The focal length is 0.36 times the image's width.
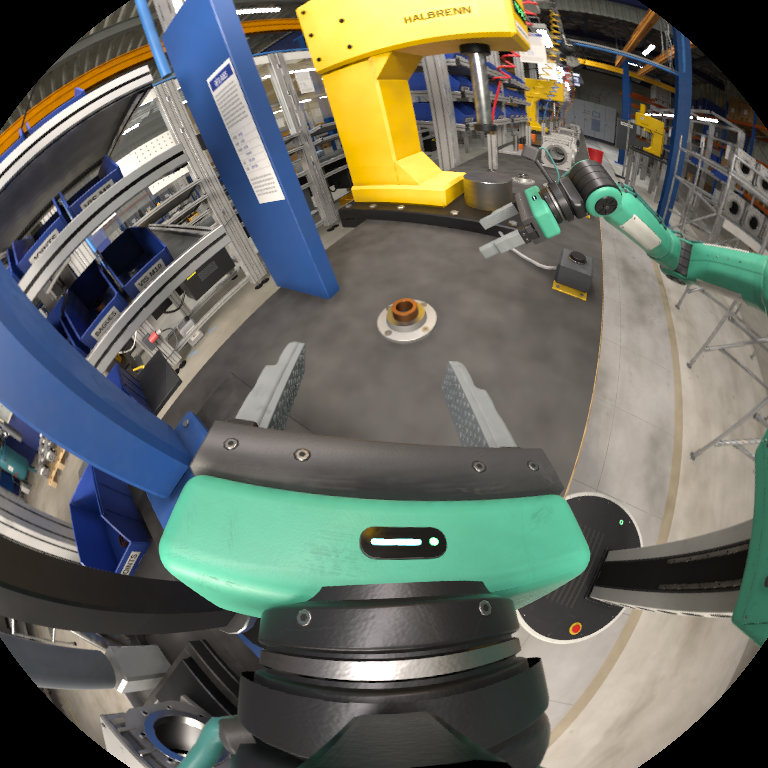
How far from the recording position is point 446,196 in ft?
2.195

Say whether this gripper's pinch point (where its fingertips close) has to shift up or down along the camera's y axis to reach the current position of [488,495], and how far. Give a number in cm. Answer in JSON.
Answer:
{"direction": "down", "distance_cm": 4.1}

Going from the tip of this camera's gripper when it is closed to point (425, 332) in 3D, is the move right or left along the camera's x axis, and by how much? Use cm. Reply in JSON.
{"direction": "right", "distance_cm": 7.7}

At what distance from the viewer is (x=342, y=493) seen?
63 millimetres

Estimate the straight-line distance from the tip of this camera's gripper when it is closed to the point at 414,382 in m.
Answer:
0.270

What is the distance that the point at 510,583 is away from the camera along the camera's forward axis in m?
0.046

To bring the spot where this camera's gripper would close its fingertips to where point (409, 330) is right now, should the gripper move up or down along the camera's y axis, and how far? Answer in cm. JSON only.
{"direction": "up", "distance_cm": 8.2}

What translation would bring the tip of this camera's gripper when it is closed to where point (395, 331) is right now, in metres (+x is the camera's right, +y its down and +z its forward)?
(0.025, -0.082, 0.321)

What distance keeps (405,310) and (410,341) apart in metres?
0.080

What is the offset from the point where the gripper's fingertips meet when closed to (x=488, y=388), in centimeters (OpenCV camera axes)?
(16.1, 1.8, 23.2)

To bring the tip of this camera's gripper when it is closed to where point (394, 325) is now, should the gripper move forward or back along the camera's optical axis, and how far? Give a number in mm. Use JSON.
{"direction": "forward", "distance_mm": 313}

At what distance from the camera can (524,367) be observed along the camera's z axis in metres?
0.403

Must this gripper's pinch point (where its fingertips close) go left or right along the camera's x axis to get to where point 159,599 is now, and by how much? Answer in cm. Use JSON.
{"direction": "left", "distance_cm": 14.1}

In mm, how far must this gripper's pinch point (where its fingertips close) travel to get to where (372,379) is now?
284

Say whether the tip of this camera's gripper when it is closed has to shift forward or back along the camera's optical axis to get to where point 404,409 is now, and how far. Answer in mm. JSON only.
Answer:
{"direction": "forward", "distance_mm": 242}

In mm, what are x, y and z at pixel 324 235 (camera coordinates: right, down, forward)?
(-700, -1748, 2896)

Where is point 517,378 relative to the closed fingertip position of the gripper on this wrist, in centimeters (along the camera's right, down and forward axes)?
(21.1, 0.2, 23.1)

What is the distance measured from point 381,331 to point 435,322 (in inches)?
3.87

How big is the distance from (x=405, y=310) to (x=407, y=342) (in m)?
0.080

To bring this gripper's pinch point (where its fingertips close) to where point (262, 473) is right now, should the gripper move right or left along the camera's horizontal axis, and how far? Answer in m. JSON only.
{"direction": "left", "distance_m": 0.026}
